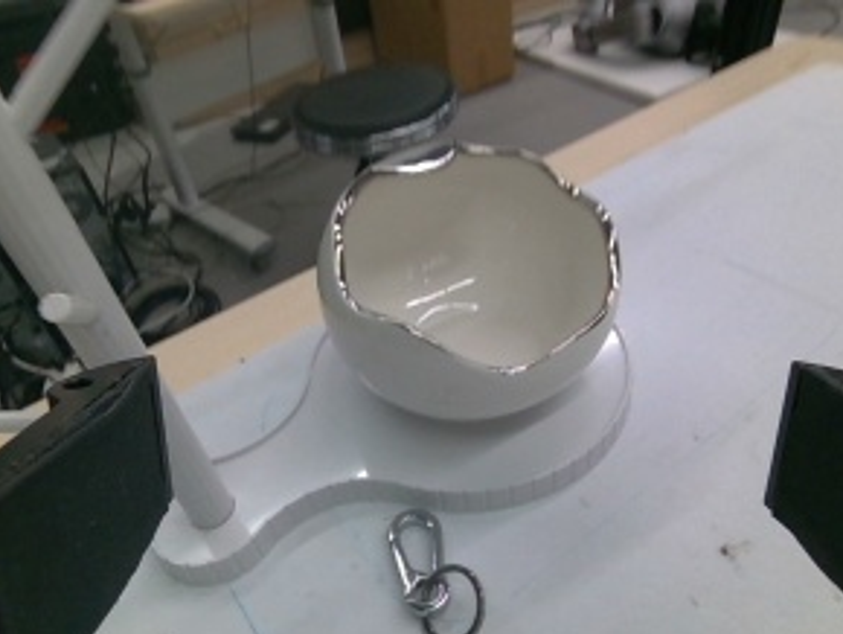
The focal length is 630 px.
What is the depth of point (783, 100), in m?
0.542
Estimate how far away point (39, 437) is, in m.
0.064
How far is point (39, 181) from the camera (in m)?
0.170
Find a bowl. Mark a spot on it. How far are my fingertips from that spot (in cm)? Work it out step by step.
Where the fingertips would meet: pixel (458, 391), depth ≈ 11.4 cm
Bowl: pixel (469, 271), depth ≈ 33.0 cm
Ahead = object depth - fingertip depth = 33.0 - 11.4 = 21.6 cm
Right of the fingertips ≈ 2.4 cm
Down from the fingertips ≈ -4.8 cm
Total distance = sqrt(ahead^2 + right^2 + down^2) = sqrt(21.6^2 + 2.4^2 + (-4.8)^2) = 22.3 cm
